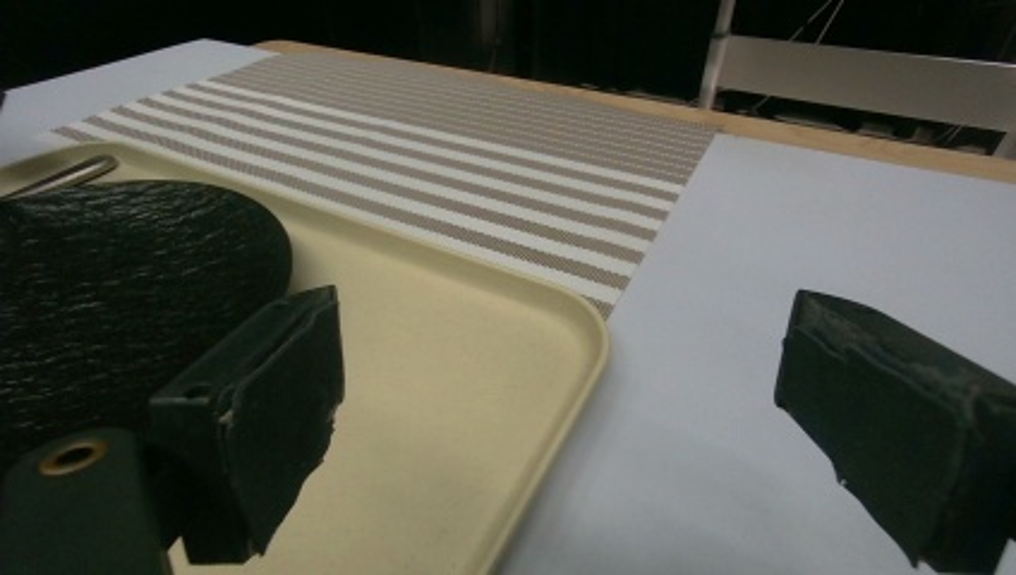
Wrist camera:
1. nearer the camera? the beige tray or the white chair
the beige tray
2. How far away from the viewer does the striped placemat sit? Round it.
around 12 in
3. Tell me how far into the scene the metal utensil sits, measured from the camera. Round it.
around 13 in
